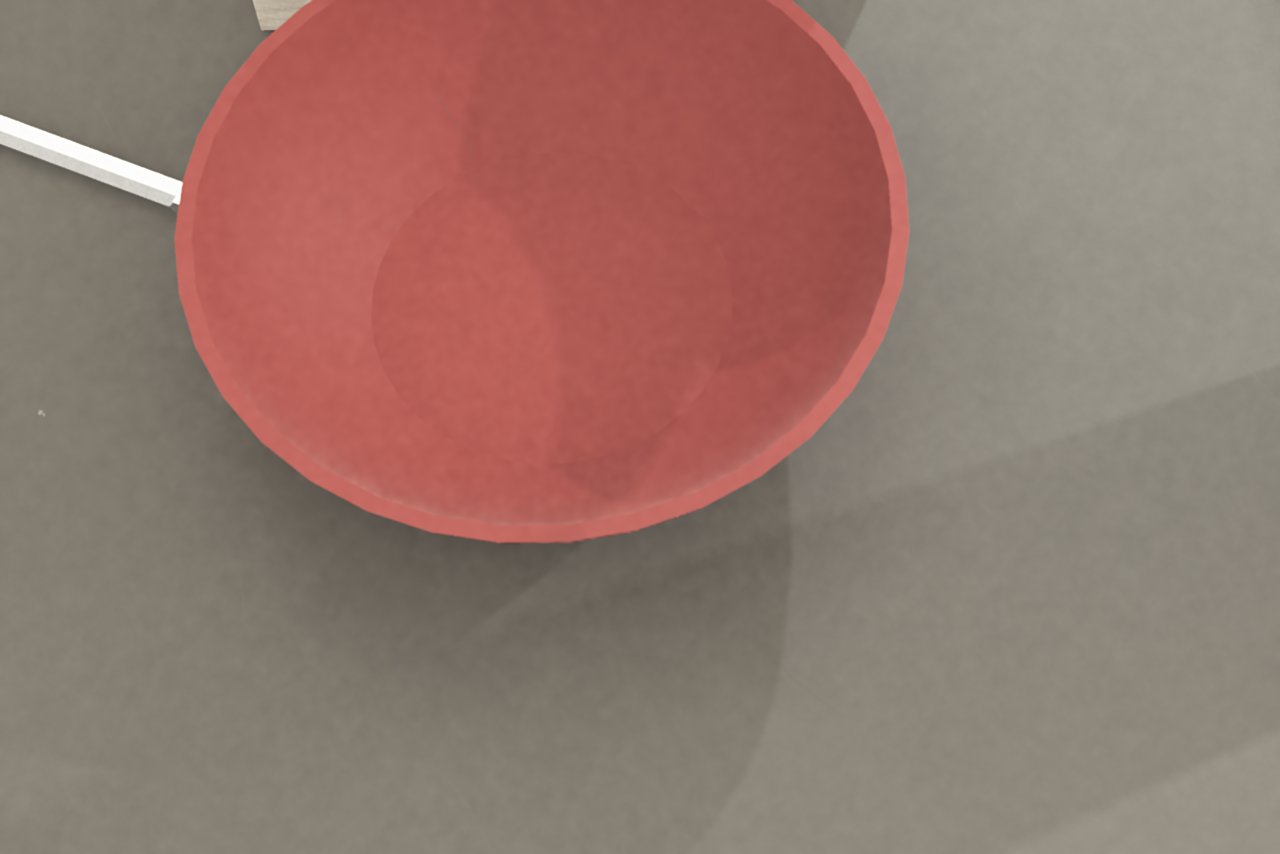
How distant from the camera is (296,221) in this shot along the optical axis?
1.274 feet

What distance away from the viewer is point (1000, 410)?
0.384m

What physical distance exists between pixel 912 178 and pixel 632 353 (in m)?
0.069

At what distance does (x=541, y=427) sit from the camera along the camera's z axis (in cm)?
38.0

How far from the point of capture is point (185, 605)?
369 millimetres

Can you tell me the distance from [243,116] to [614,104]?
0.240ft

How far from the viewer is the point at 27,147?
0.411 meters

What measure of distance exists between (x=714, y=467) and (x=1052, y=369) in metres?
0.073

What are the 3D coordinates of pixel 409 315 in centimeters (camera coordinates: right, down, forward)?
(-4.4, -2.1, 39.2)

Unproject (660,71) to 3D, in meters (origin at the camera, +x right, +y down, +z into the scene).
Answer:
(0.004, -0.069, 0.402)

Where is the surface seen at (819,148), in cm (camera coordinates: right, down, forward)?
(3.3, -5.2, 38.5)

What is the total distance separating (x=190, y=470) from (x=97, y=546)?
0.071 ft

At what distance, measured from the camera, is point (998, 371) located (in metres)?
0.388

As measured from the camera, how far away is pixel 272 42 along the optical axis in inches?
15.05

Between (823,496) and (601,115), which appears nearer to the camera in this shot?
(823,496)

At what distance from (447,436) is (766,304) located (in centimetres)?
6.4

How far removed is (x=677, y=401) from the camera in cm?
38.2

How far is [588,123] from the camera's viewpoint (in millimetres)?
407

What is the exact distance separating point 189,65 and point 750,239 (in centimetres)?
12.4

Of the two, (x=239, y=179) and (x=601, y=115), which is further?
(x=601, y=115)
